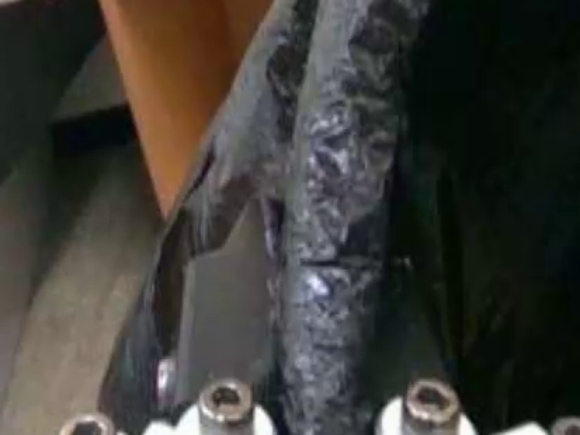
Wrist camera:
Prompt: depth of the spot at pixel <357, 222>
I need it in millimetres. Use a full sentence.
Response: The spot at pixel <357, 222> lies at roughly 104 mm from the camera.

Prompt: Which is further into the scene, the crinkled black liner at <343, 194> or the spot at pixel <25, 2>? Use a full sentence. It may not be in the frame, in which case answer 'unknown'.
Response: Of the crinkled black liner at <343, 194> and the spot at pixel <25, 2>, the more distant from the viewpoint is the spot at pixel <25, 2>.

